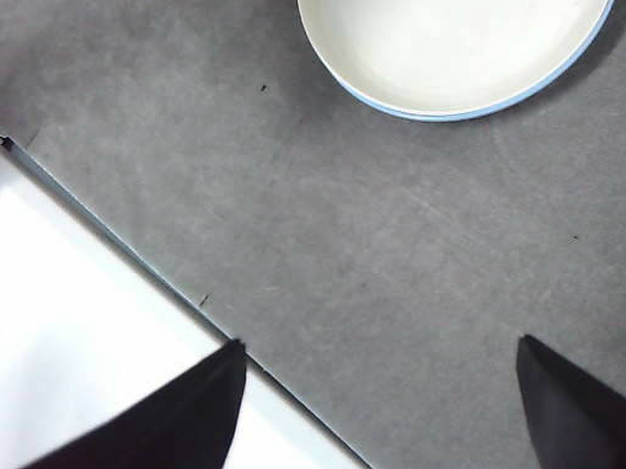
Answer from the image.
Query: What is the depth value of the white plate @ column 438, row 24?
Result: 36.8 cm
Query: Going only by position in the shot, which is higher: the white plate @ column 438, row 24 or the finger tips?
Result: The white plate @ column 438, row 24
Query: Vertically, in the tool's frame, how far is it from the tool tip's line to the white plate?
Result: Up: 6.1 cm
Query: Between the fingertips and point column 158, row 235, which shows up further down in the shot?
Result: The fingertips
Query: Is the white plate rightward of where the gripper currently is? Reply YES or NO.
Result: YES
